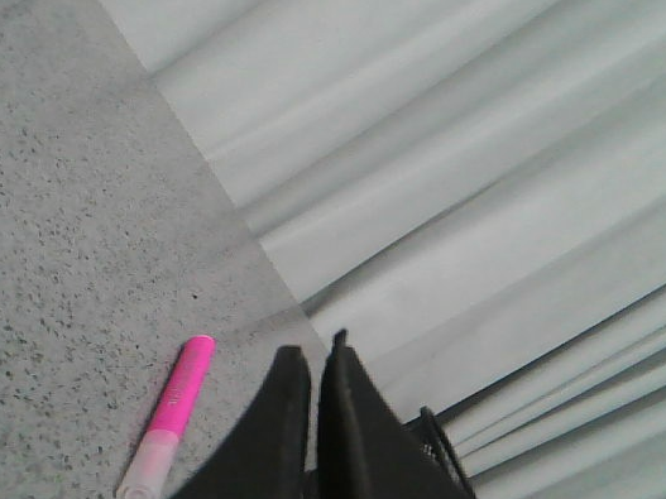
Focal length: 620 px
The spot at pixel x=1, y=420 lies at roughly 7.9 in from the camera.
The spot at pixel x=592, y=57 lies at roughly 23.7 in from the camera.
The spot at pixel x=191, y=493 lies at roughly 2.8 in from the camera.
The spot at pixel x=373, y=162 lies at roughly 25.2 in from the camera.
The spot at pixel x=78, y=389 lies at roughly 9.7 in from the camera.
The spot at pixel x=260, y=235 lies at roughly 25.8 in from the camera.
